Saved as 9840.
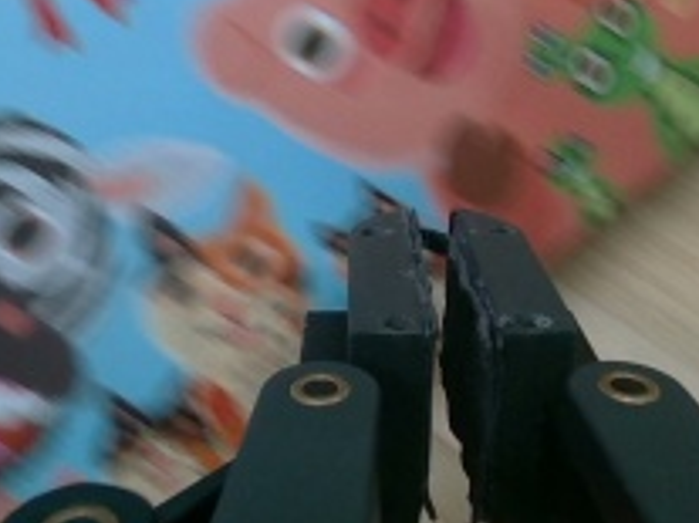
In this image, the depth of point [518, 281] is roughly 77 millimetres.
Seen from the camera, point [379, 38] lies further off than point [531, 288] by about 39 millimetres.
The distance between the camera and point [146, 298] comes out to 97 millimetres.
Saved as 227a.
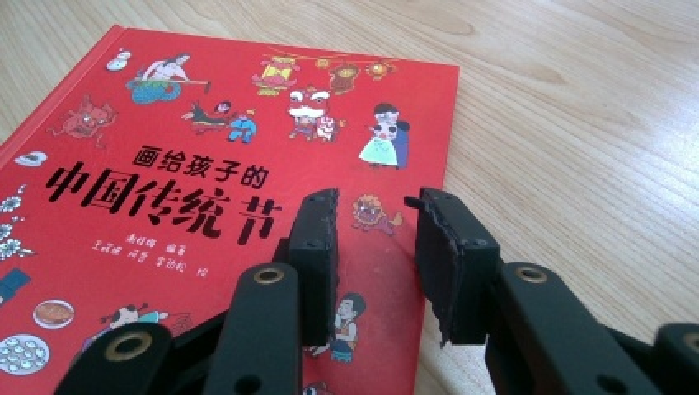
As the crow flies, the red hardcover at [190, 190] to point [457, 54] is 136 millimetres.
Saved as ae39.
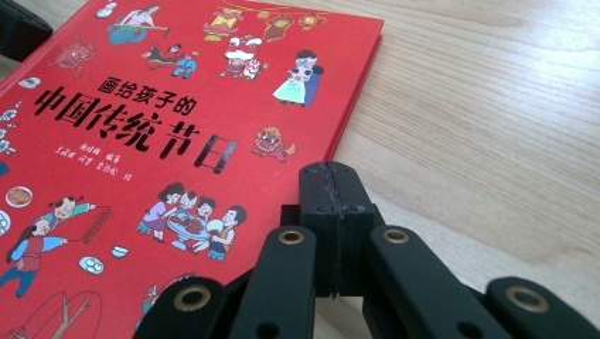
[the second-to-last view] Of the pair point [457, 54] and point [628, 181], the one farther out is point [457, 54].
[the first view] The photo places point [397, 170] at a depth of 113 millimetres.
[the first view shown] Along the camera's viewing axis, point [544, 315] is 71 millimetres out.
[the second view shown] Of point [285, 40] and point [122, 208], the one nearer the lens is point [122, 208].
